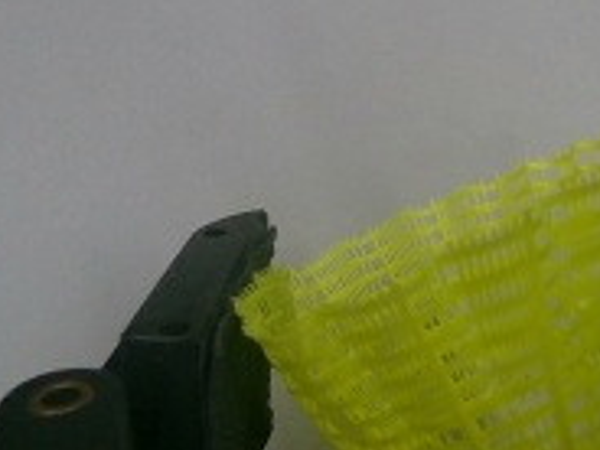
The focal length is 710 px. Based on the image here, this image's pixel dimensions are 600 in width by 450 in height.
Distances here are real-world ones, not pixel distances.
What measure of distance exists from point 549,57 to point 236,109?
73mm

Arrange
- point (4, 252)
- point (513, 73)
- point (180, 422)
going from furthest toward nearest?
point (513, 73)
point (4, 252)
point (180, 422)

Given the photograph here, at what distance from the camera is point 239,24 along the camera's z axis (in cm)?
15.9

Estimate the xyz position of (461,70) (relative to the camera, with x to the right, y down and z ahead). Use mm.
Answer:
(36, -35, 156)

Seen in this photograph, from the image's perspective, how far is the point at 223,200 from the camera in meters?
0.140

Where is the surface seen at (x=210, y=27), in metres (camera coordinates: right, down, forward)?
(-0.019, -0.043, 0.159)

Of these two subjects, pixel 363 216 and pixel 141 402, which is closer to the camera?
pixel 141 402

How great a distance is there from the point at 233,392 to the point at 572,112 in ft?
0.359

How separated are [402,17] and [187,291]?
0.105m

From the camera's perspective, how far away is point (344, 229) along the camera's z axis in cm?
13.8

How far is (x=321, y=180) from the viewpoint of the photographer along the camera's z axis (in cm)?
14.3

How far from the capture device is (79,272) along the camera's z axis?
13.3 centimetres

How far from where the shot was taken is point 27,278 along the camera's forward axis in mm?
133

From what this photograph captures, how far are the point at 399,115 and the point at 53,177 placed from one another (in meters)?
0.070

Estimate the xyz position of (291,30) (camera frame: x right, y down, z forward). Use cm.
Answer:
(-0.1, -4.3, 15.9)

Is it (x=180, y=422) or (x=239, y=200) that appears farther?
(x=239, y=200)

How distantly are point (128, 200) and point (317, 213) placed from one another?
0.036 meters

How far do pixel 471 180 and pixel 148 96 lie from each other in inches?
2.71

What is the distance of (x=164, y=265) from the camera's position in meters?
0.134

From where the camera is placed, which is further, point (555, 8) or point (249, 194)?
point (555, 8)

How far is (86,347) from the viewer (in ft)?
0.418

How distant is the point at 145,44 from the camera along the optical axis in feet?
0.512

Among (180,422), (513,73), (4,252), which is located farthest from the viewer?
(513,73)
